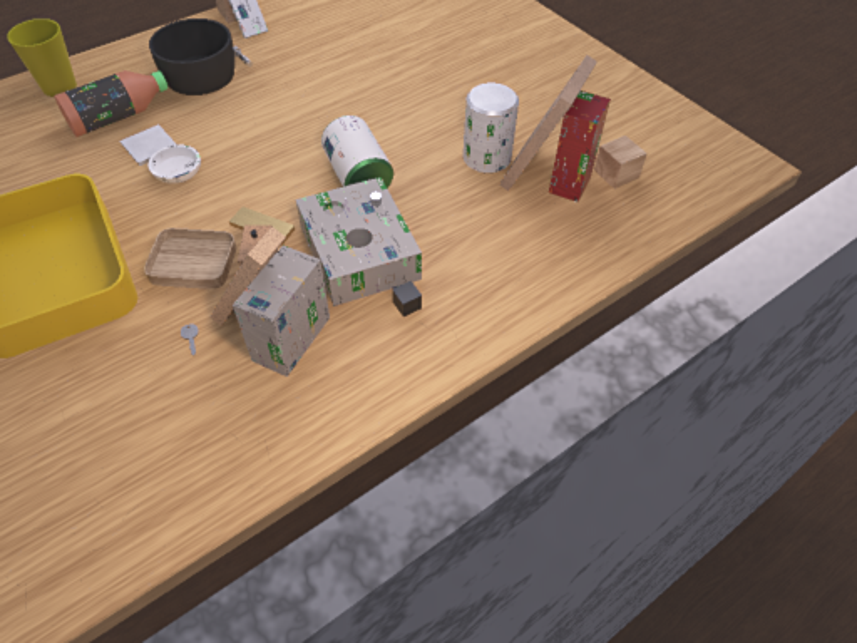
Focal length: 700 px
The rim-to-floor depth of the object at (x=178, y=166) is 1.4cm.
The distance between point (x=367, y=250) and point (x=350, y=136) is 20.0cm.
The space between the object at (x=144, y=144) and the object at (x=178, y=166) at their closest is 1.0cm.
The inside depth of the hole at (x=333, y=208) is 0.8cm.
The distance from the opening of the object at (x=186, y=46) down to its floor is 6.2cm.
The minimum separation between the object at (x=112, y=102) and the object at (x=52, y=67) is 6.9cm.
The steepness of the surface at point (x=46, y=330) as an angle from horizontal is 90 deg.
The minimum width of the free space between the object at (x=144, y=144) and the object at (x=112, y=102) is 3.8cm.
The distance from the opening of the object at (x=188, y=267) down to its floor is 1.7cm.
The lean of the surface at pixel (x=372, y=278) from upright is 0 deg.
